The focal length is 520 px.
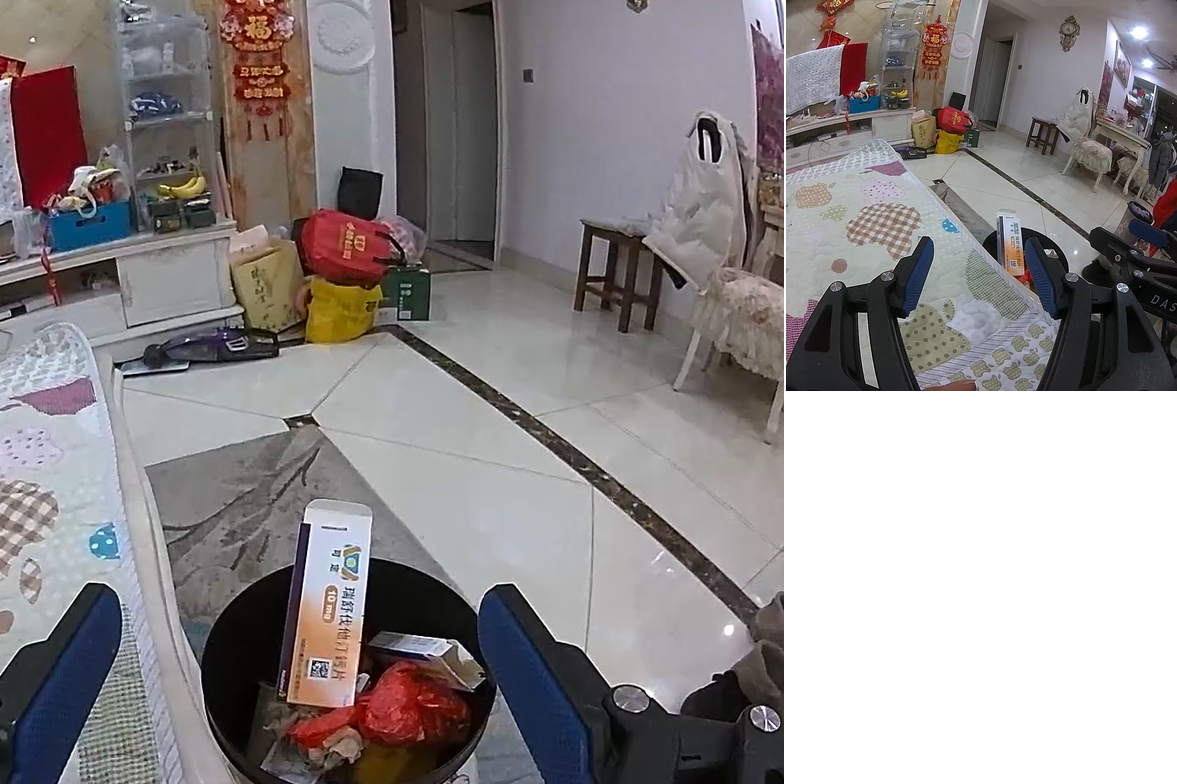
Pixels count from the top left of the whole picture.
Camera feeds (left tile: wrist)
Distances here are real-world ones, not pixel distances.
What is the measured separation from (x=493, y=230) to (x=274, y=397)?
2924 mm

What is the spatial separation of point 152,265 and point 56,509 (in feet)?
5.132

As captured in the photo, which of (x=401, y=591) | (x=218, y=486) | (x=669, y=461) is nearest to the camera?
(x=401, y=591)

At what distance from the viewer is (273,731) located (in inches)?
13.44

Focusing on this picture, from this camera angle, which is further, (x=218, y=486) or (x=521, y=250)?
(x=521, y=250)

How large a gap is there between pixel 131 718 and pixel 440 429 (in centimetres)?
129.4

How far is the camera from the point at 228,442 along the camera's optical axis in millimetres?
1334

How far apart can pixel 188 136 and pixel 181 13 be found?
530 mm

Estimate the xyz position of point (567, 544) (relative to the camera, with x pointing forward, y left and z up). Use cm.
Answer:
(105.1, -38.7, -31.2)

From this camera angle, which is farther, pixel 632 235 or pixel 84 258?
pixel 632 235

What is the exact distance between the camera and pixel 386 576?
0.402 m

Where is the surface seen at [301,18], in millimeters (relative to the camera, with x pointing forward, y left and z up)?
(1807, 285, 1624)

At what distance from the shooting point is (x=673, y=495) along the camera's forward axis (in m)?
1.232

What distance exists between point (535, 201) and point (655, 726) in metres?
3.381

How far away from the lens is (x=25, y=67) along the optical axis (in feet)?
4.667

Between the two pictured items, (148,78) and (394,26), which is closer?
(148,78)

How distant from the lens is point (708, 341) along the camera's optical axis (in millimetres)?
1872

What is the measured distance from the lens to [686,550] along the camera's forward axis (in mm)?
1044

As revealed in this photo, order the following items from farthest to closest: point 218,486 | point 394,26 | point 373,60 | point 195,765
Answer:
point 394,26 > point 373,60 > point 218,486 > point 195,765

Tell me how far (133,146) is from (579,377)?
1826 mm

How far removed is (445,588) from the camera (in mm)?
382

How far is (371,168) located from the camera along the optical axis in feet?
7.640

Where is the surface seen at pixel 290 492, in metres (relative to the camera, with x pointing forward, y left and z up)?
(1.153, 0.228, -0.228)
